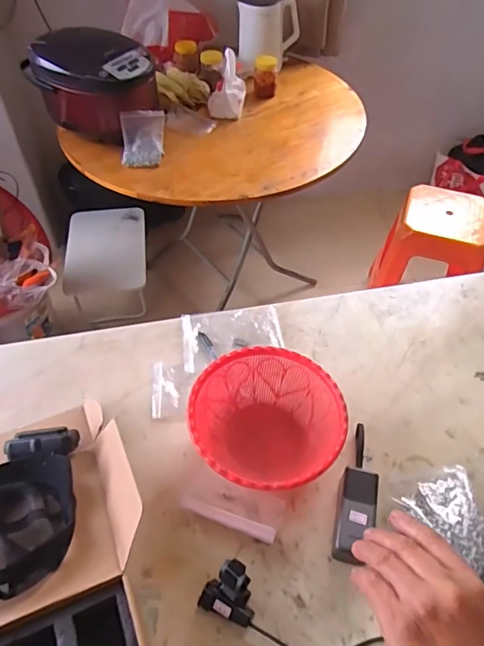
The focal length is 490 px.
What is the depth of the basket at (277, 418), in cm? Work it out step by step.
Endpoints: (186, 418), (348, 418)
True size ≈ 27.6 cm
Size in pixels = 348 - 186 = 162 px
Depth = focal length · true size / size in pixels = 490 · 27.6 / 162 = 83.5 cm
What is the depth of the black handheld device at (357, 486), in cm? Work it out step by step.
Endpoints: (363, 425), (345, 563)
True size ≈ 22.3 cm
Size in pixels = √((363 - 345)² + (563 - 425)²) = 139 px
Depth = focal length · true size / size in pixels = 490 · 22.3 / 139 = 78.6 cm
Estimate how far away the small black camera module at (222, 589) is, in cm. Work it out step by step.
Endpoints: (245, 565), (222, 617)
True size ≈ 7.9 cm
Size in pixels = √((245 - 222)² + (617 - 565)²) = 57 px
Depth = focal length · true size / size in pixels = 490 · 7.9 / 57 = 67.9 cm
